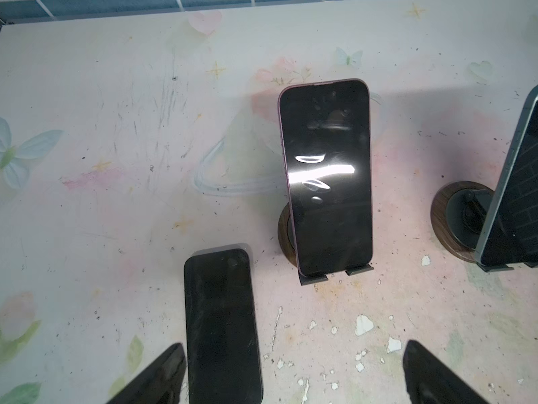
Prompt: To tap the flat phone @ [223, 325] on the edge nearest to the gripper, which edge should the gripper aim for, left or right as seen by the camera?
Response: right

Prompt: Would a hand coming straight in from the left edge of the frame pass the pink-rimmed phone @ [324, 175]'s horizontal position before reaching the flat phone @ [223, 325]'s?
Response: no

